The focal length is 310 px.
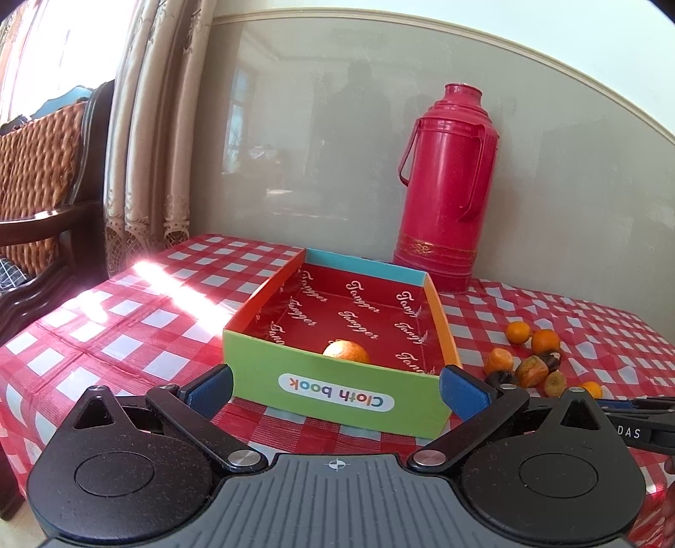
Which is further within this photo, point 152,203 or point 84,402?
point 152,203

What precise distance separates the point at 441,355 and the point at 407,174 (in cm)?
43.2

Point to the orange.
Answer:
[345, 351]

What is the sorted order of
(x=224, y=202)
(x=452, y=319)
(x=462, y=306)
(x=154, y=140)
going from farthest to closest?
(x=224, y=202), (x=154, y=140), (x=462, y=306), (x=452, y=319)

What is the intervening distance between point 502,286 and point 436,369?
42.3cm

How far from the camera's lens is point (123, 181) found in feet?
1.700

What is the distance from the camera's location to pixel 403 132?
1.879 ft

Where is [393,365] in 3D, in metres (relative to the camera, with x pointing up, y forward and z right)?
(-0.071, 0.295, 0.054)

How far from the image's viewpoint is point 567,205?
562 mm

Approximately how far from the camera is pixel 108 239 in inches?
21.86

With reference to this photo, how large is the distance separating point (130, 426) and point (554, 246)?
783mm

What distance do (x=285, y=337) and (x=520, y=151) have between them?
1.994ft

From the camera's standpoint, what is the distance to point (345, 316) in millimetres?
377

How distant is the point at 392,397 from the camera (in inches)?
7.70

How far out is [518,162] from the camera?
554 mm

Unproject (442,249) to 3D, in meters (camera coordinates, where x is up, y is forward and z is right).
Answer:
(0.068, 0.493, 0.172)

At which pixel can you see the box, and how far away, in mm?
[338, 389], 199 mm

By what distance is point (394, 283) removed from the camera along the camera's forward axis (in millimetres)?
414

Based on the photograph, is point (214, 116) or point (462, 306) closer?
point (462, 306)
